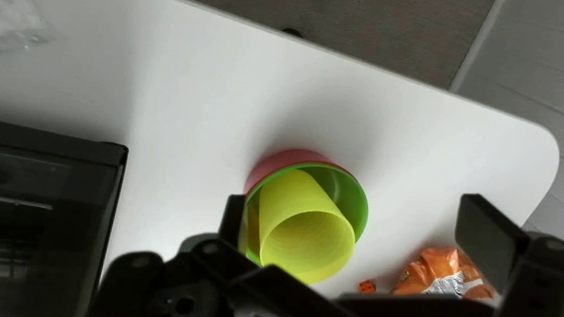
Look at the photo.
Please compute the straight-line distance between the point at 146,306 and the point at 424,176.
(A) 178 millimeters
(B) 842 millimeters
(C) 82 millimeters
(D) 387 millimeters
D
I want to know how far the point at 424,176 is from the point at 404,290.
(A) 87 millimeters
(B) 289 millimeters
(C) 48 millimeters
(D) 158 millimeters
D
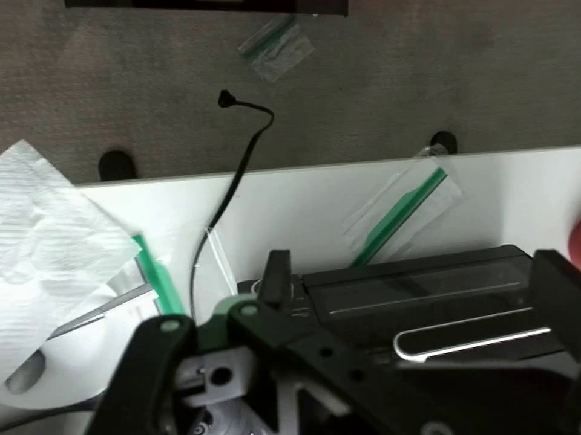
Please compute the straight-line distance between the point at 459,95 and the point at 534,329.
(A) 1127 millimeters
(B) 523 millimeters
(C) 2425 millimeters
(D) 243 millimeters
A
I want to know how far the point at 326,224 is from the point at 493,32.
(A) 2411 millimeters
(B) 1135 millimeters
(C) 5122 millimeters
B
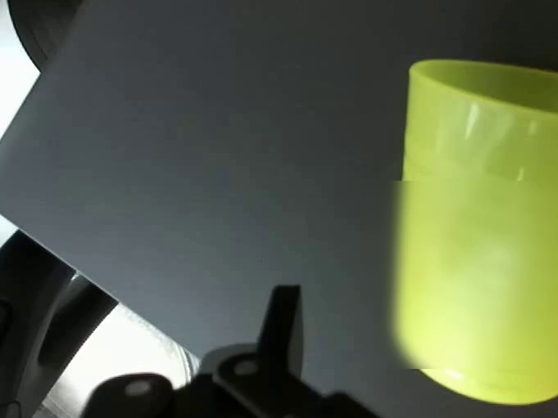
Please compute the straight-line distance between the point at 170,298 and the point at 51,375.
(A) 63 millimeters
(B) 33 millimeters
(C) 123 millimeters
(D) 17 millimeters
C
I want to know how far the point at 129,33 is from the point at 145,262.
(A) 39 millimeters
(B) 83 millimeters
B
